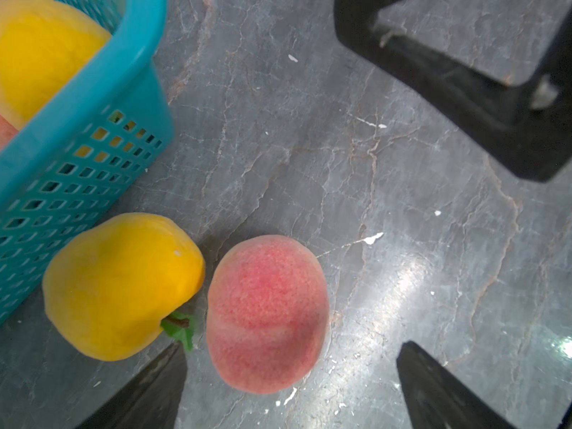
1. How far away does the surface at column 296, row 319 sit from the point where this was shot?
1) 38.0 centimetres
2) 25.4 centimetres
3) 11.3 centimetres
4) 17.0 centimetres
3) 11.3 centimetres
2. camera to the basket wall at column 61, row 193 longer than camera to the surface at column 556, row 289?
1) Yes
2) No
2) No
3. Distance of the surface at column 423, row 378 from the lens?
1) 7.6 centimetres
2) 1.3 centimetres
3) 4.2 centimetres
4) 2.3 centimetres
1) 7.6 centimetres
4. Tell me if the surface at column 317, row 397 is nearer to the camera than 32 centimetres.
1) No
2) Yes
2) Yes
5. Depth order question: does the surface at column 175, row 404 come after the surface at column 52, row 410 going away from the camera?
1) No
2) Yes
1) No
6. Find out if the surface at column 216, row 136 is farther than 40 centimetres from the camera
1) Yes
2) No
2) No
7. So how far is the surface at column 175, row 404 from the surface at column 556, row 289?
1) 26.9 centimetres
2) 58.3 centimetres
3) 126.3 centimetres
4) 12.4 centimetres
1) 26.9 centimetres
